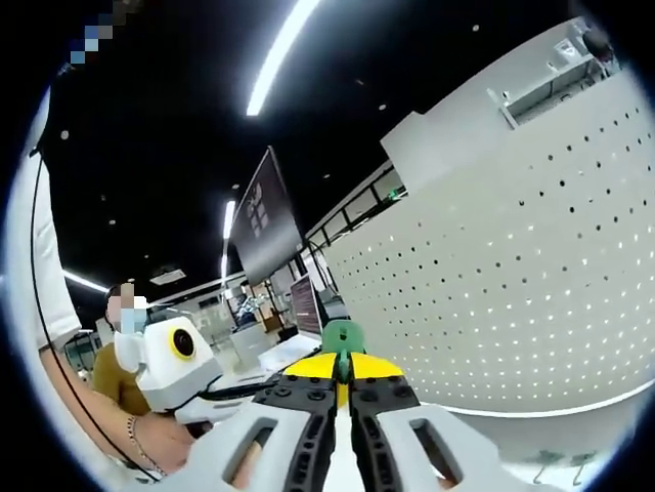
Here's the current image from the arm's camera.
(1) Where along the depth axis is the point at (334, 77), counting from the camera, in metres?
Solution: About 1.684 m.
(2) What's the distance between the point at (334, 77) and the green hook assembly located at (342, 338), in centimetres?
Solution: They're about 240.9 cm apart.
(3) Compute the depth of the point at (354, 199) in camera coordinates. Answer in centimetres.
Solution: 439.3 cm, roughly.
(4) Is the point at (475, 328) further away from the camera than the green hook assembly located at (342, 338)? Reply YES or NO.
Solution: YES
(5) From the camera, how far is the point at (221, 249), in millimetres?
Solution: It's about 4269 mm away.
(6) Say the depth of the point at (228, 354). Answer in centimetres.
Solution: Somewhere near 419.6 cm.
